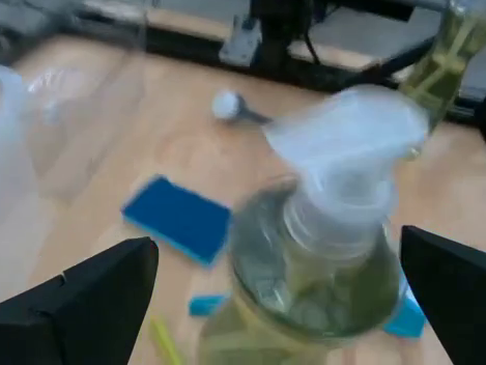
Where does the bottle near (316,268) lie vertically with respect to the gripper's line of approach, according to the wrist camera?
down: 0.4 centimetres

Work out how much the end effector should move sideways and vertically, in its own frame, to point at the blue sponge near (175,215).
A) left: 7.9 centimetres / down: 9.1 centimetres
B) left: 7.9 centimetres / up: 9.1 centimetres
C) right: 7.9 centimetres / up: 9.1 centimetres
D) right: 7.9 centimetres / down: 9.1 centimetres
A

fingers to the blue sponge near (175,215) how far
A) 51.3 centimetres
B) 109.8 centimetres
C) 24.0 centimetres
C

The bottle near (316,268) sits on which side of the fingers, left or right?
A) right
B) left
A

